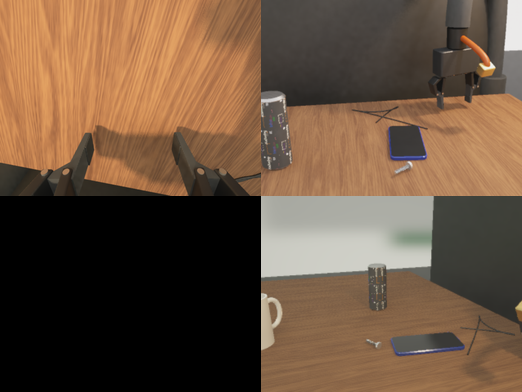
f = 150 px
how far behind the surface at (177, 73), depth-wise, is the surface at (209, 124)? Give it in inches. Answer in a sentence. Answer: Taking the surface at (177, 73) as the reference, the surface at (209, 124) is farther away by 0.9 in.
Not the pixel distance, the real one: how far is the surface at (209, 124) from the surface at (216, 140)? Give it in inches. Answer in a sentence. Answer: A string stretched from the surface at (209, 124) to the surface at (216, 140) would measure 1.0 in.
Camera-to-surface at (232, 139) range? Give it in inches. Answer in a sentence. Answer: The estimated depth of the surface at (232, 139) from the camera is 6.2 in.
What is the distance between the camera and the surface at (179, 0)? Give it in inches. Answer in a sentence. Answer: The image puts the surface at (179, 0) at a depth of 4.0 in.
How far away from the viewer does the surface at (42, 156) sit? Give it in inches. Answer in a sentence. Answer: From the lens, the surface at (42, 156) is about 7.4 in away.
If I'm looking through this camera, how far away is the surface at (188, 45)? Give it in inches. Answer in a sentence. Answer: The surface at (188, 45) appears at a camera distance of 4.6 in.
